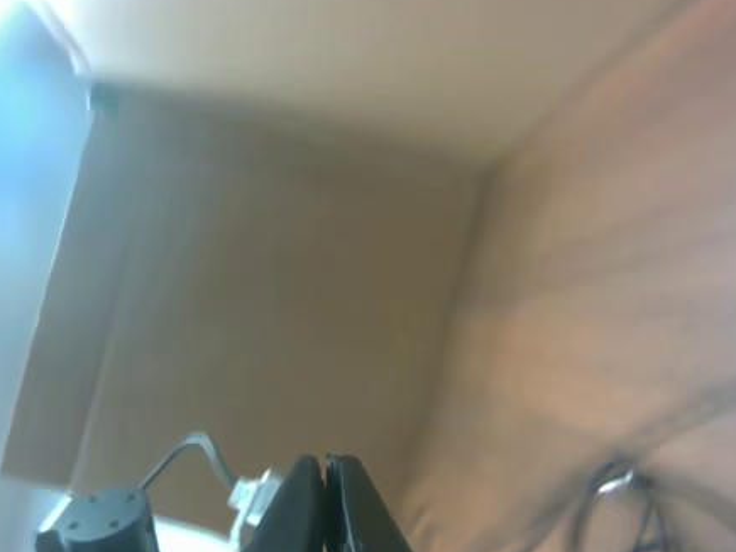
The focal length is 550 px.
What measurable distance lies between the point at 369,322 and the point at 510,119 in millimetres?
408

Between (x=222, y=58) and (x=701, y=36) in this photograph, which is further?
(x=222, y=58)

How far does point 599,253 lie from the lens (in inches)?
20.85

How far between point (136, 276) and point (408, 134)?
21.90 inches

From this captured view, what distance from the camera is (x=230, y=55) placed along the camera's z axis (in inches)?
32.79

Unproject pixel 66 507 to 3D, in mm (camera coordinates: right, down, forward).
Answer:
(-195, 150, 340)

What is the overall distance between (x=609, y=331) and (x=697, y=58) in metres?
0.231

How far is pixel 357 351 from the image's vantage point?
98.1 cm

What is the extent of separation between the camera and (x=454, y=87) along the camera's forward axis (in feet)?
2.539

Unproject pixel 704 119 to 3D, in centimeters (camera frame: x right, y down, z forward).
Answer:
(25.4, -11.8, 43.1)

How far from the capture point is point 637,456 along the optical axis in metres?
0.403

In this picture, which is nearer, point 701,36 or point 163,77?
point 701,36

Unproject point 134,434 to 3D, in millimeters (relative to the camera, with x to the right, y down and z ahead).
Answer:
(-426, 288, 968)

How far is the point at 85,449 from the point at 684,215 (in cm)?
100.1

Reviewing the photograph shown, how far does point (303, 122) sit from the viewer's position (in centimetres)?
100.2

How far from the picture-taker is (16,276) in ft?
3.663

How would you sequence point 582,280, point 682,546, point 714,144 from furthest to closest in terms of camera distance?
point 582,280
point 714,144
point 682,546

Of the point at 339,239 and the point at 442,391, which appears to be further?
the point at 339,239

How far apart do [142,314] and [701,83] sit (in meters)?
0.885

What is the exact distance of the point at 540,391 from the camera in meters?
0.573

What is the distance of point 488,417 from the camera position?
69.2 cm

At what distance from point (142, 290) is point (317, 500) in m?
0.992

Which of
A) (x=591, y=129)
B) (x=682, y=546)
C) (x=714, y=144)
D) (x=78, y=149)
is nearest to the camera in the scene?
(x=682, y=546)
